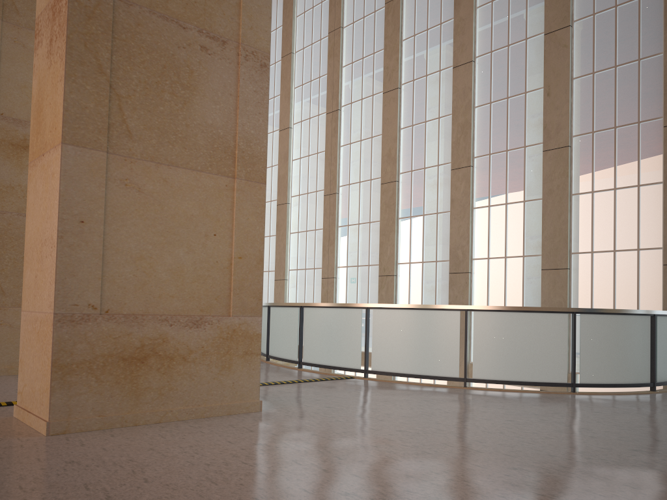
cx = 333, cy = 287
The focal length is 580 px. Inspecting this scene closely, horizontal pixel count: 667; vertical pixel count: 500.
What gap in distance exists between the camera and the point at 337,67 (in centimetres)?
2414

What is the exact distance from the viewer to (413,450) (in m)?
6.58

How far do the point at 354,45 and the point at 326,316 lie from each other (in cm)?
1401

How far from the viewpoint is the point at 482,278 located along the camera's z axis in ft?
60.7

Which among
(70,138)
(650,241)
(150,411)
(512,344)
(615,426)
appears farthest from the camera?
(650,241)

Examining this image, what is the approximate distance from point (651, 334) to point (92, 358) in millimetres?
11241

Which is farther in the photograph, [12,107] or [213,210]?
[12,107]

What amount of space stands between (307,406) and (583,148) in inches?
460

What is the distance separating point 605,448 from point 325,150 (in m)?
19.5

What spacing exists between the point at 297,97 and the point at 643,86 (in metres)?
15.3

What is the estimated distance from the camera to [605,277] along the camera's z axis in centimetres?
1561

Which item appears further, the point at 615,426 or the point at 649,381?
the point at 649,381

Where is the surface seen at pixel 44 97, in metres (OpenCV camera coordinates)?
(-3.83, -2.52, 7.64)

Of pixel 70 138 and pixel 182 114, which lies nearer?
pixel 70 138

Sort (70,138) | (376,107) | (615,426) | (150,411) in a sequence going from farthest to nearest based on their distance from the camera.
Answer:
(376,107)
(615,426)
(150,411)
(70,138)

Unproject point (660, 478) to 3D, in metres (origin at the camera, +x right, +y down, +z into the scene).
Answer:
(3.23, 1.89, 5.69)

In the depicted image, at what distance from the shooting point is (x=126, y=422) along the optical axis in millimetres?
7455

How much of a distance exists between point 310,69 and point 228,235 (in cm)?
1936

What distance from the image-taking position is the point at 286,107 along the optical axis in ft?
87.6

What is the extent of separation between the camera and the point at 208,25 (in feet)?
27.5

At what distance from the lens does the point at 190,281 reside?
26.7ft

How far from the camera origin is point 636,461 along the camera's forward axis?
6.36m

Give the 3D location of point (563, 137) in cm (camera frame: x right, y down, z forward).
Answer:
(659, -433, 1655)
